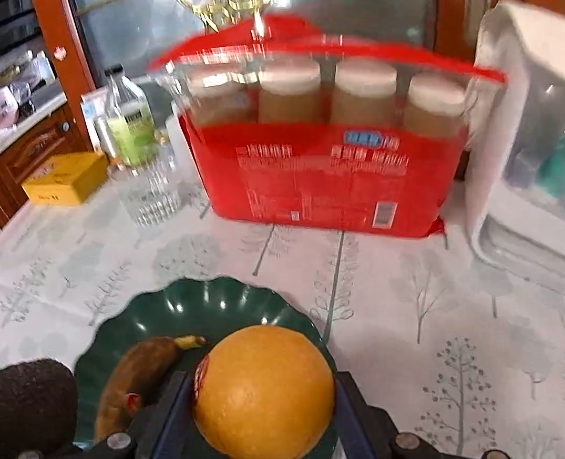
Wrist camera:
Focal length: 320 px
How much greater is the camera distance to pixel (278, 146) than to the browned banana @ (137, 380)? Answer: 0.078m
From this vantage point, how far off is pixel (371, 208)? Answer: 0.344m
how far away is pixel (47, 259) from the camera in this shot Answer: 0.388m
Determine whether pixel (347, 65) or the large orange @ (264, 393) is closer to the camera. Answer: the large orange @ (264, 393)
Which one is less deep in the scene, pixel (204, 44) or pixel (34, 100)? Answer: pixel (204, 44)
